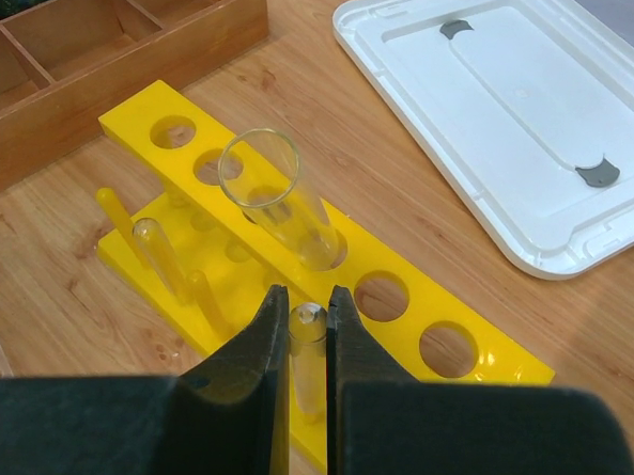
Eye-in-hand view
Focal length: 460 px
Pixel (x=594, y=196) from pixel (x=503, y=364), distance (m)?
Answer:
~0.206 m
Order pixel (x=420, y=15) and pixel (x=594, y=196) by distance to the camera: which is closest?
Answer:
Pixel (x=594, y=196), it seems.
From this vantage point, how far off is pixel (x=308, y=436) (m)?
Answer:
Pixel (x=308, y=436) sits about 0.225 m away.
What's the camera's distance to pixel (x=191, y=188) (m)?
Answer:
I'd estimate 0.207 m.
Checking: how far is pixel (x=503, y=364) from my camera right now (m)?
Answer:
0.164 m or so.
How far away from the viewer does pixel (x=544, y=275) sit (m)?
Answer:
Roughly 0.275 m.
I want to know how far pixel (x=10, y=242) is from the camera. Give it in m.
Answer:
0.294 m.
